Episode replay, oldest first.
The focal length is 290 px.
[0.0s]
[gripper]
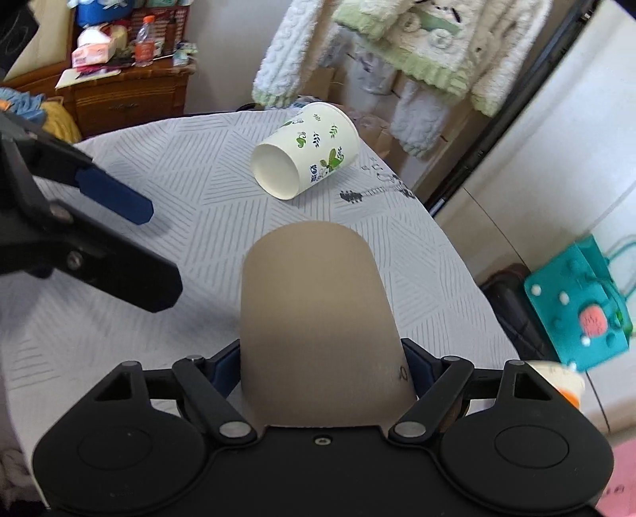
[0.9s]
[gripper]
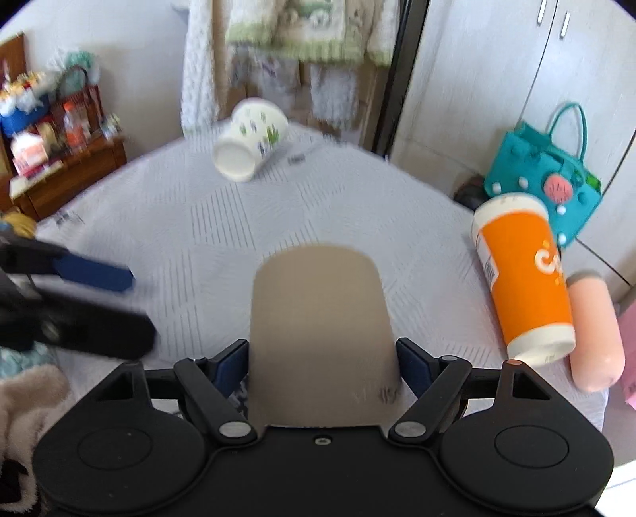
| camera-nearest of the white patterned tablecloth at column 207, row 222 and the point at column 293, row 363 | the point at column 293, row 363 |
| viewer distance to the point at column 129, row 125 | 1.001 m |
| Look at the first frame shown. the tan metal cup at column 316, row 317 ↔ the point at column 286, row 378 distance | 0.025 m |
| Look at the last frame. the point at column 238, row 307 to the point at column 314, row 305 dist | 0.100 m |
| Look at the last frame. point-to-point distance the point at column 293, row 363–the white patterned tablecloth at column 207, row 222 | 0.191 m |
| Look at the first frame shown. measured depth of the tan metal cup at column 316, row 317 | 0.109 m |
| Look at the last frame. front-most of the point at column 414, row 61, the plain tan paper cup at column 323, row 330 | the plain tan paper cup at column 323, row 330 |
